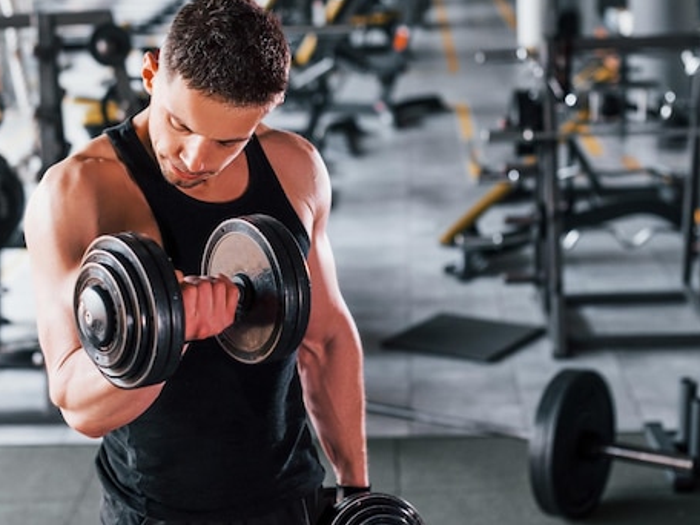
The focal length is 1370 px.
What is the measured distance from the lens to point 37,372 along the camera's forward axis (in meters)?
4.78

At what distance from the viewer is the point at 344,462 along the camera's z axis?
6.43ft

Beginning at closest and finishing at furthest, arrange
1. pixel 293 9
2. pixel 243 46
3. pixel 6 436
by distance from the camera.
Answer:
pixel 243 46 < pixel 6 436 < pixel 293 9

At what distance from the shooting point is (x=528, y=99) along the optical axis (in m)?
5.20

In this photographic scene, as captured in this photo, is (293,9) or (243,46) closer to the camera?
(243,46)

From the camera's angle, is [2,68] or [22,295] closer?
[22,295]

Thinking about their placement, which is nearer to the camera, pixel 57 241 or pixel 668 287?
pixel 57 241

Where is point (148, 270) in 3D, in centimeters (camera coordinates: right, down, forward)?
(-21, 1, 141)

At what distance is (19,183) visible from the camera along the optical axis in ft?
14.4

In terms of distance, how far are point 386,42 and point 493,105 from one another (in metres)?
0.88

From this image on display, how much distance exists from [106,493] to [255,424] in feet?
0.80

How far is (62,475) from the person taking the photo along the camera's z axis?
12.8 feet

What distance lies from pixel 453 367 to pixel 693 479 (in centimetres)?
123

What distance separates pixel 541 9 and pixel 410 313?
3598mm

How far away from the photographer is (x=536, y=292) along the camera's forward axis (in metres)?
5.53

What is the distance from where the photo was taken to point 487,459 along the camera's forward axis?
3926 millimetres

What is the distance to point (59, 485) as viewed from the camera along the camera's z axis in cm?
382

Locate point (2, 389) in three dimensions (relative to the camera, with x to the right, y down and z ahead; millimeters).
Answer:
(-1180, 430, 4636)

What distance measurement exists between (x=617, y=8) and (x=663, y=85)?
105 inches

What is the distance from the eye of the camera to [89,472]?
390 centimetres

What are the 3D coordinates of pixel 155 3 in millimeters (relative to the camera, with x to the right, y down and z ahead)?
(-1670, -2225, 11763)

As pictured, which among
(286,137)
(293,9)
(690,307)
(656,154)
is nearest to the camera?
(286,137)

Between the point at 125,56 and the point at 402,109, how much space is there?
473cm
